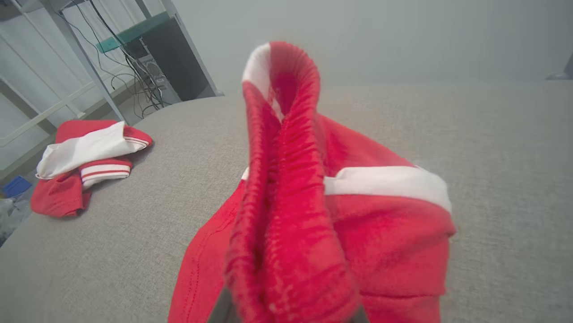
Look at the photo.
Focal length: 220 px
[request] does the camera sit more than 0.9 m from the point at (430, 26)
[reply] No
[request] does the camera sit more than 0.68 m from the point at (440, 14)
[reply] No
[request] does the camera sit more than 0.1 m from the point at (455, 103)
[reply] Yes
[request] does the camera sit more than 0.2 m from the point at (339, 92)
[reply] Yes
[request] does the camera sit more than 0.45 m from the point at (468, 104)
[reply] No
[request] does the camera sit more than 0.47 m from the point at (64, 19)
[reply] Yes
